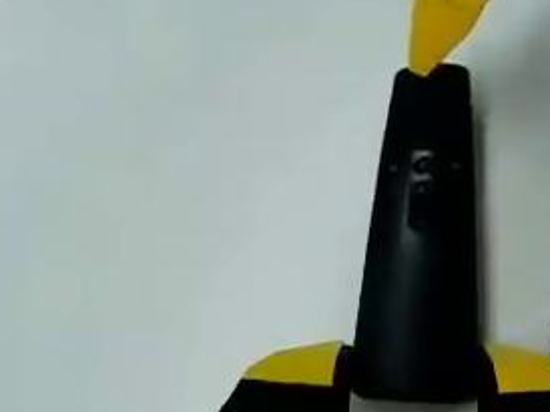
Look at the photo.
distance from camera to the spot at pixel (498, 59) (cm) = 19.3
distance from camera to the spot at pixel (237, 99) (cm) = 22.8
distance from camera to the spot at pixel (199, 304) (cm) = 16.2
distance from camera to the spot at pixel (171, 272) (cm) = 17.4
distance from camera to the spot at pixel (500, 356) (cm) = 8.9
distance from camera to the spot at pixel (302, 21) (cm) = 26.4
